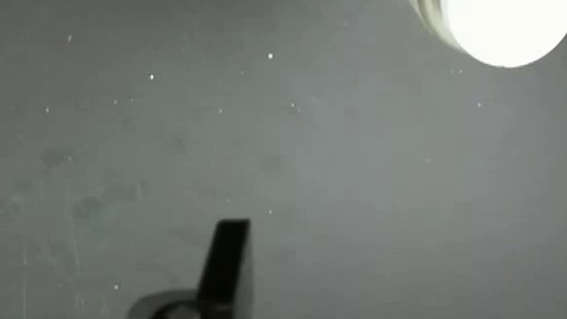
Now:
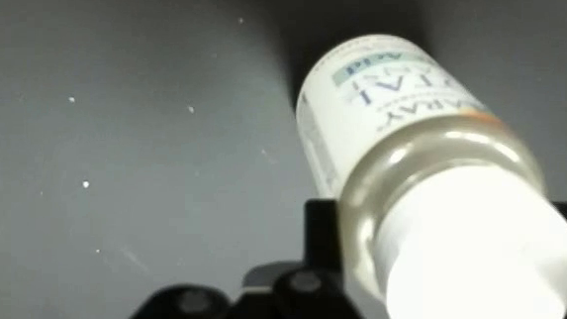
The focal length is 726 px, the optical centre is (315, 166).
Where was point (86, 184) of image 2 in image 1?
[271, 56]
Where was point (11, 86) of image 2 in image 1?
out of view
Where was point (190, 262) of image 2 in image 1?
[361, 94]
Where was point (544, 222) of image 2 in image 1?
moved
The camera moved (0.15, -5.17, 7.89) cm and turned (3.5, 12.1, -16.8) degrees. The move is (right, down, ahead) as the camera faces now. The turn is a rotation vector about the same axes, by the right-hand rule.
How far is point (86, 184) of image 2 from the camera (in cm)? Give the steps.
Match in image 1: (271, 56)
Lens distortion: small
Corrected for the turn = (271, 56) rotated by (-3.5, -12.1, 16.8) degrees = (145, 67)
Disparity in y = 67 - 184 = -117 px
Pixels from centre = 67 - 166 = -99 px
Depth = (focal length * move down - pixels from centre * move ahead) / disparity = (726 * (-5.17) - (-99) * 7.89) / (-117) = (-3753.42 - (-781.11)) / (-117) = -2972.31 / (-117) = 25.4 cm
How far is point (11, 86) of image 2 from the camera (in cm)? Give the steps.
Match in image 1: out of view, so can't triangulate
Depth by eye: about 23.5 cm
